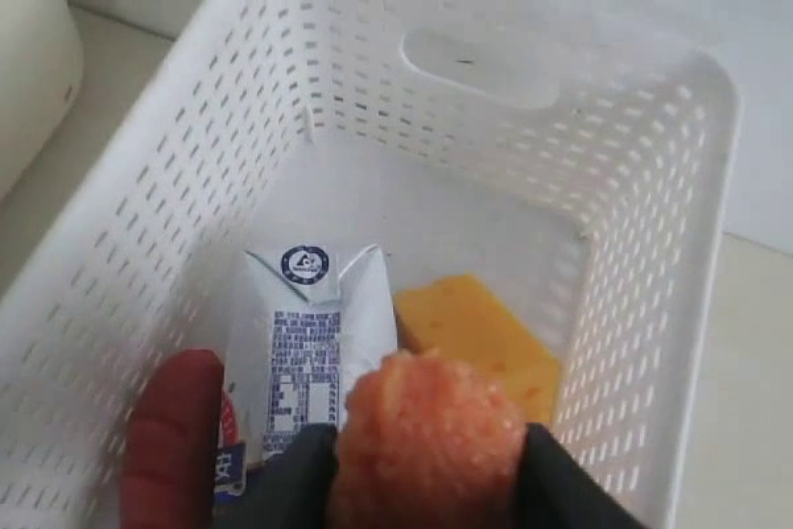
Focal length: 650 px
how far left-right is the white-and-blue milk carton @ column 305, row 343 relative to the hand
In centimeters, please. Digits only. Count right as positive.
-3.2

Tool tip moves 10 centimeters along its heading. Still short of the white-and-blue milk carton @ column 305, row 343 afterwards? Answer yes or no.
no

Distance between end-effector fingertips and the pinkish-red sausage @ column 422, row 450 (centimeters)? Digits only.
2.7

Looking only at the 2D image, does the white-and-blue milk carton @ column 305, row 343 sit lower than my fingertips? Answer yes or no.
no

